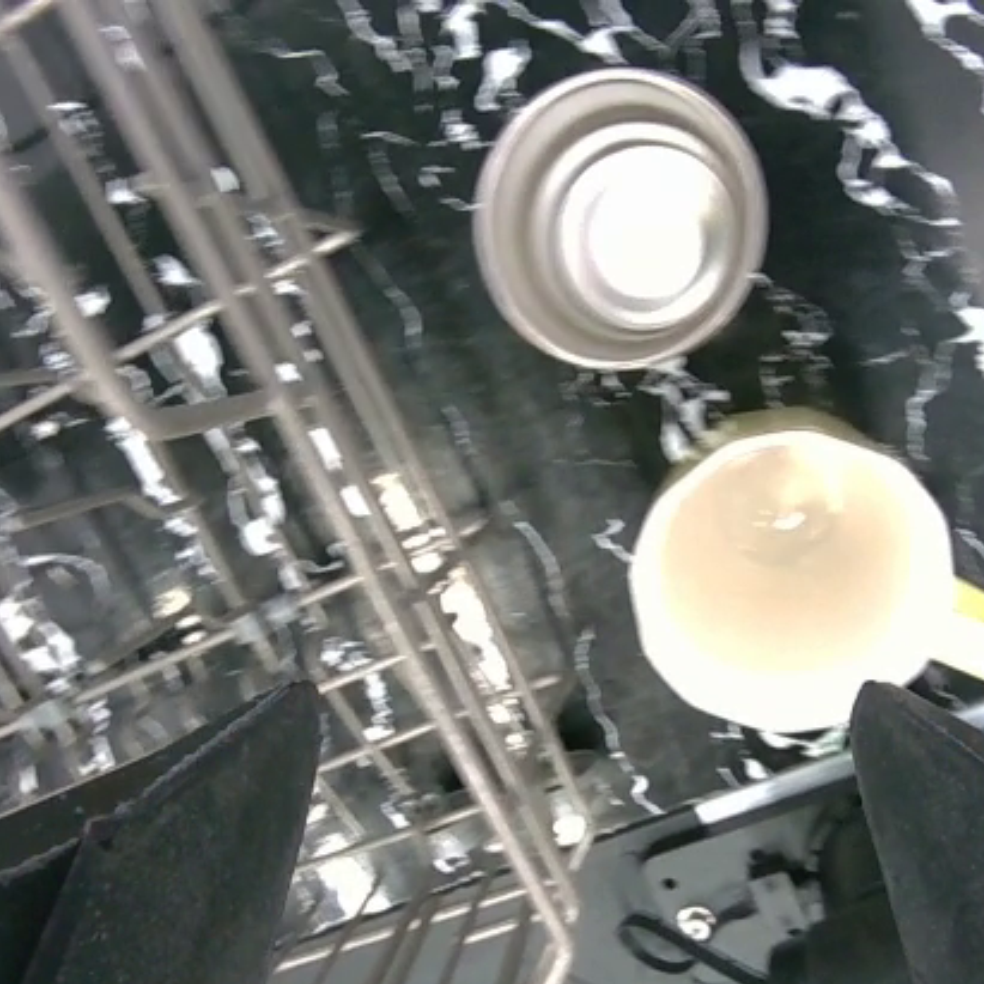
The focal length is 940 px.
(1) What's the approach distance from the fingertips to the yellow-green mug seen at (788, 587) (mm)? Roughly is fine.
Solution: about 127 millimetres
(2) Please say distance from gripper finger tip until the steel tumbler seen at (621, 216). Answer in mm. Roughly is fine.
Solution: about 234 millimetres
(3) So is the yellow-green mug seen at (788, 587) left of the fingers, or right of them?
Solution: right
